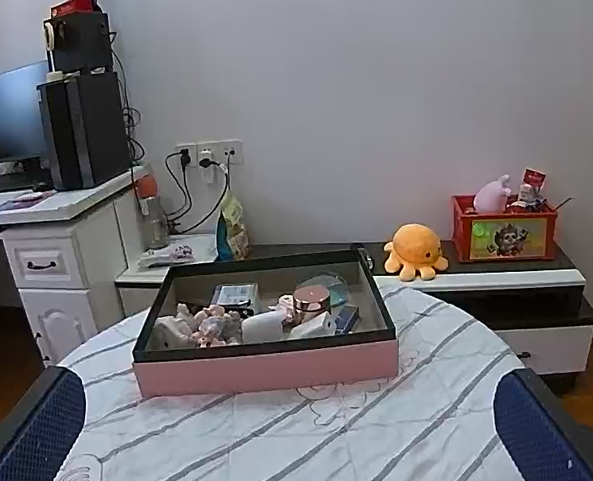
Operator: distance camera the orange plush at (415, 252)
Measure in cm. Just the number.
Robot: 142.6
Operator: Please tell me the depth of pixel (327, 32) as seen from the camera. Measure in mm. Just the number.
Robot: 1532
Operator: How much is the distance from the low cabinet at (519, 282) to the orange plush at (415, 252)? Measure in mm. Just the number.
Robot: 326
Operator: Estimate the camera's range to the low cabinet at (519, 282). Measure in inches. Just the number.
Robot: 52.4
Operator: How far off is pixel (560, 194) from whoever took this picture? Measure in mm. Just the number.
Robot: 1580
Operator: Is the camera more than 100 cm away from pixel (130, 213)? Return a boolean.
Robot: True
